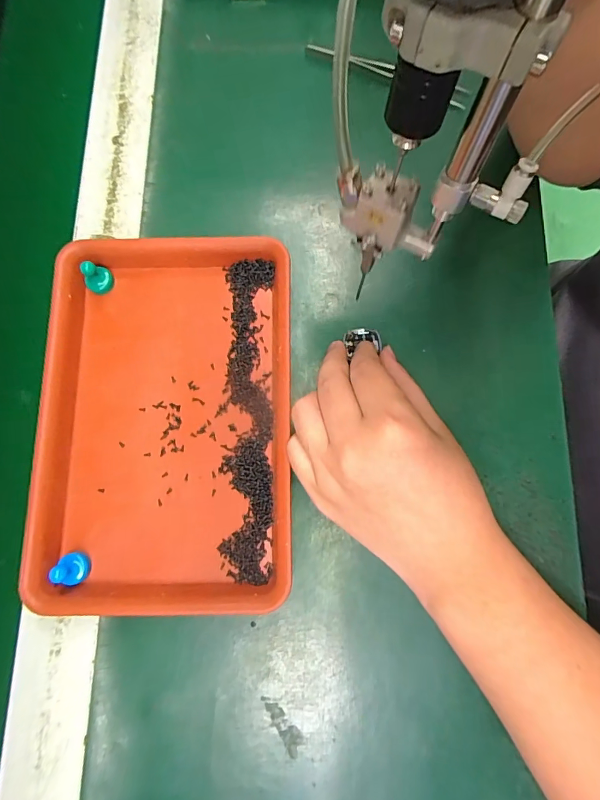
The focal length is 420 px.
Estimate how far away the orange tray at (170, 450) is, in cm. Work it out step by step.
Edge pixels: (154, 238), (154, 616)
True size ≈ 24.4 cm
Size in pixels = 616 - 238 = 378 px
Distance from the camera = focal length × true size / size in pixels = 420 × 24.4 / 378 = 27.1 cm
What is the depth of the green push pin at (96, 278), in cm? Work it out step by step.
Edge pixels: (96, 264), (96, 295)
True size ≈ 2.1 cm
Size in pixels = 295 - 264 = 31 px
Distance from the camera = focal length × true size / size in pixels = 420 × 2.1 / 31 = 28.5 cm
